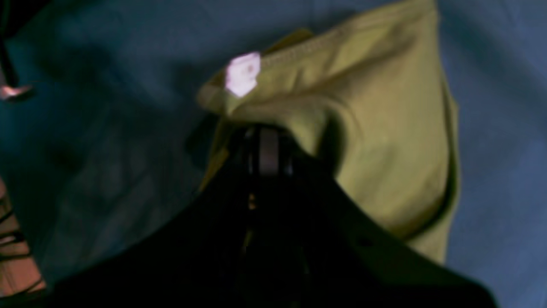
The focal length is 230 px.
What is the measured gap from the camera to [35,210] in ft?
0.704

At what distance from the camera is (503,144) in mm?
145

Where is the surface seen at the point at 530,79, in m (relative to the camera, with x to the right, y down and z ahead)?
(0.166, -0.048, 0.149)

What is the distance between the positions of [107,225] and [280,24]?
8.71 inches

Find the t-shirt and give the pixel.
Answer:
(384, 128)

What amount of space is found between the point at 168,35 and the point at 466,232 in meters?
0.269

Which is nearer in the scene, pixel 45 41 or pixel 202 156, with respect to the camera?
pixel 202 156

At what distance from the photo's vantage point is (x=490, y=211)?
0.462 ft

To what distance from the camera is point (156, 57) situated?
8.19 inches

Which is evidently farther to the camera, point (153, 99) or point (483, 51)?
point (153, 99)

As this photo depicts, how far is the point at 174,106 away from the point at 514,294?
0.864ft

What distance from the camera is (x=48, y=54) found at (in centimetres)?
23.5

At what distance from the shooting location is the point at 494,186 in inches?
5.62

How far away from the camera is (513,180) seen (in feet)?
0.463

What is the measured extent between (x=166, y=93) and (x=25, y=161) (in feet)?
0.526

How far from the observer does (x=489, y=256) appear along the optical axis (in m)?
0.137

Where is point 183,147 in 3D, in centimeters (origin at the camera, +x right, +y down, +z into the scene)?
(-7.5, -0.5, 19.2)
